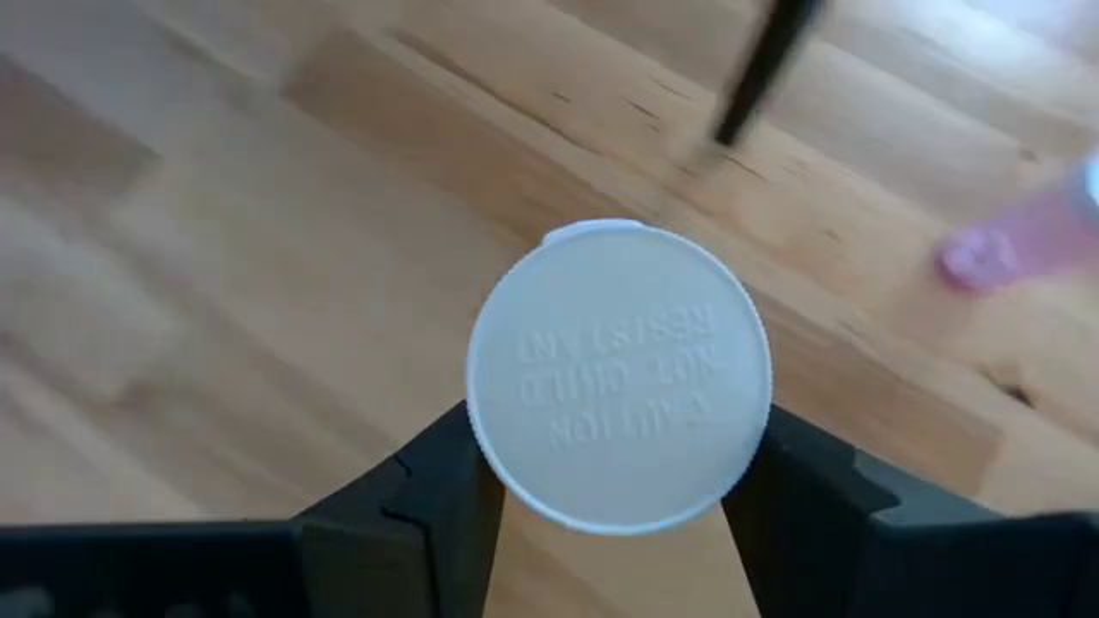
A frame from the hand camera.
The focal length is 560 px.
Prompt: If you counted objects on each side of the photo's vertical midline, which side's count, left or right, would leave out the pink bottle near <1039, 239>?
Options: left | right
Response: left

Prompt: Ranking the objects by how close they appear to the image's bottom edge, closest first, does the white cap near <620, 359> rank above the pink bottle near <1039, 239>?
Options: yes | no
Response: yes

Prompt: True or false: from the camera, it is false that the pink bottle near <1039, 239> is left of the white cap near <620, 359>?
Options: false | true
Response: true

